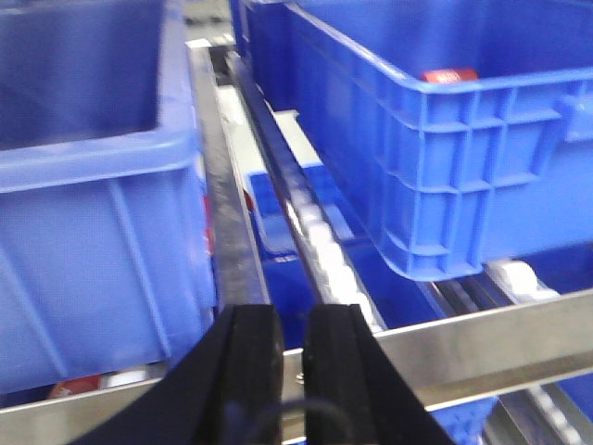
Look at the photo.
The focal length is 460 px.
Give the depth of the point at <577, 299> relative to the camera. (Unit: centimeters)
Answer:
32.8 centimeters
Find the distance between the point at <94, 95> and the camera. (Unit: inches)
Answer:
24.4 inches
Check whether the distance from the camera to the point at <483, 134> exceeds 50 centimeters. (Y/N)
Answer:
N
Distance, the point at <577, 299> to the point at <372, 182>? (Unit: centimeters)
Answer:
17.6 centimeters
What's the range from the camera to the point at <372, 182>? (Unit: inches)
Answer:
16.1 inches
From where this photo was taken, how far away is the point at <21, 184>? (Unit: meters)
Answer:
0.212 meters
